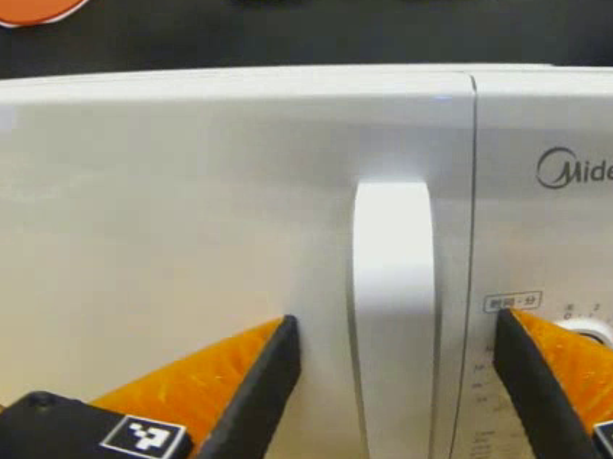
* **3D distance between pixel (558, 25) and the door handle near (393, 320) (inches):** 21.2
* **measured depth of pixel (271, 361) (inches):** 4.9
* **distance camera to the door handle near (393, 320) (inches):** 4.7
* **the microwave near (174, 232) depth estimate (inches):** 5.6
* **pixel (558, 25) depth from viewpoint (inches):** 17.9
* **pixel (587, 388) camera range (inches):** 3.4
